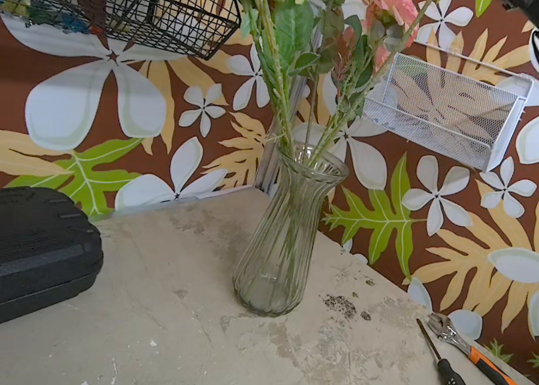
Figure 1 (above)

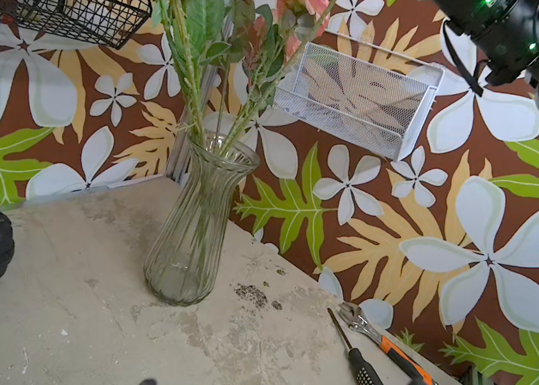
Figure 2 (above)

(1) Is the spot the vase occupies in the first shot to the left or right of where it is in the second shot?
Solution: right
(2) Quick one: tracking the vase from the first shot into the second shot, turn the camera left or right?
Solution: left
